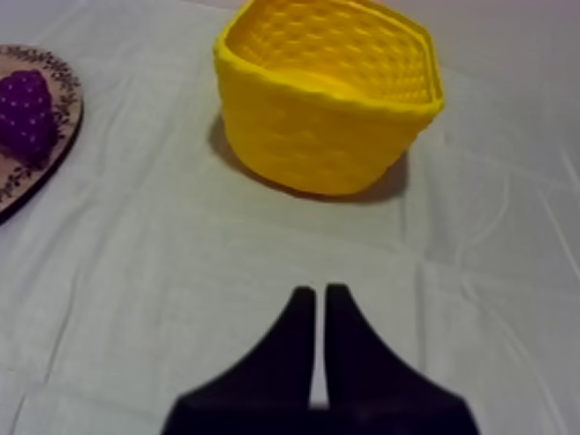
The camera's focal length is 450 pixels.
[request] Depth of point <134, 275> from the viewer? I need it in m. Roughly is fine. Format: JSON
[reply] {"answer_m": 0.30}
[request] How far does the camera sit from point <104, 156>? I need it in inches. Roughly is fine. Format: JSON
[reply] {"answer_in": 14}
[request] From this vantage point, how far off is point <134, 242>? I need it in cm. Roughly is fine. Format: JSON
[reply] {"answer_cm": 31}
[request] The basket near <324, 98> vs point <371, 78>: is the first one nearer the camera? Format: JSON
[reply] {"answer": true}
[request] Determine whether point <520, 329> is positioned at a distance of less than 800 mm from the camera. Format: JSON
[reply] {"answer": true}
